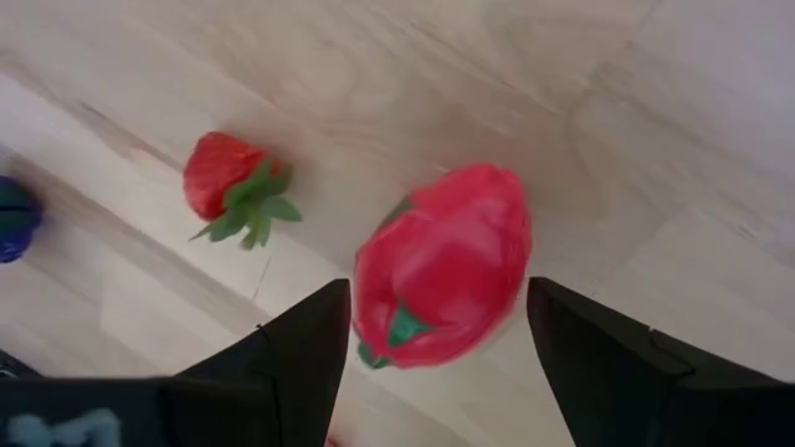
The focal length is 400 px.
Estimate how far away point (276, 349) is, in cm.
6.6
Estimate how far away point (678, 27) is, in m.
0.098
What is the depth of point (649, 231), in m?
0.121
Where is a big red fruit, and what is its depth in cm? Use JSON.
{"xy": [442, 267], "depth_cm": 10.0}
